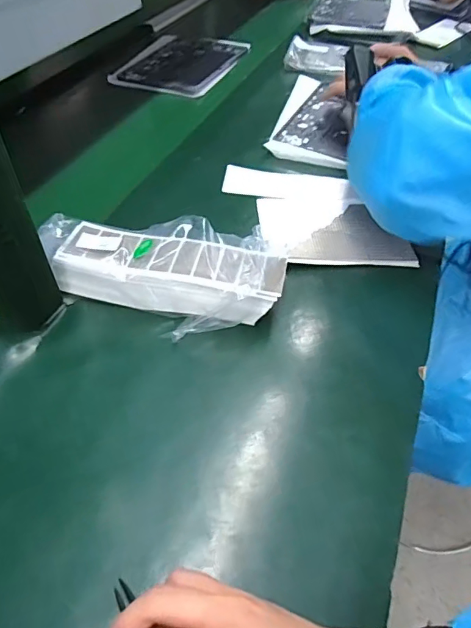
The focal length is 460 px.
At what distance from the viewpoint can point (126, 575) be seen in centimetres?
31.0

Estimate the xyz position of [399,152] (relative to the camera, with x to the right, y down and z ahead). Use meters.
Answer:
(0.158, -0.156, 0.448)

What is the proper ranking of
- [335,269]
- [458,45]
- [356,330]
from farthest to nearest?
[458,45] > [335,269] > [356,330]

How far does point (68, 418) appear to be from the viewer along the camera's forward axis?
389 mm

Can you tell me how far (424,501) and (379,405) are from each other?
74.9 centimetres

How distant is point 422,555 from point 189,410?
82.2 cm

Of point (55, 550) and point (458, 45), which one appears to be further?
point (458, 45)

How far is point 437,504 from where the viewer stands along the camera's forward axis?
40.22 inches

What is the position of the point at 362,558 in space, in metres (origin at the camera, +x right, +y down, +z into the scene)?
(0.088, 0.171, 0.324)

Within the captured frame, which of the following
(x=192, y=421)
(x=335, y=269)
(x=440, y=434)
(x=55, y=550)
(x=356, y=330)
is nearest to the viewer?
(x=55, y=550)

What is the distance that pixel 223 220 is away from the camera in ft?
1.898

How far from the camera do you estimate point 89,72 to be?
101.9 cm

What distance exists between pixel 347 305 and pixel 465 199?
14.8 centimetres

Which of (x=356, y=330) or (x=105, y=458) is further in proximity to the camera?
(x=356, y=330)

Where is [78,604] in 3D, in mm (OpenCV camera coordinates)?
(-102, 189, 302)

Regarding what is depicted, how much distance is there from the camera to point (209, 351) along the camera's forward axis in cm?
44.4

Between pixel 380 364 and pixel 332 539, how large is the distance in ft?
0.562

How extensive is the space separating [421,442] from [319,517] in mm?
371

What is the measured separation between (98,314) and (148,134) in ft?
1.248

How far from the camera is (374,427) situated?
40.0cm

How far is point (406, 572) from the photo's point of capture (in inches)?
36.72

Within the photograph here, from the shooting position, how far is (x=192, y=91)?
0.824m
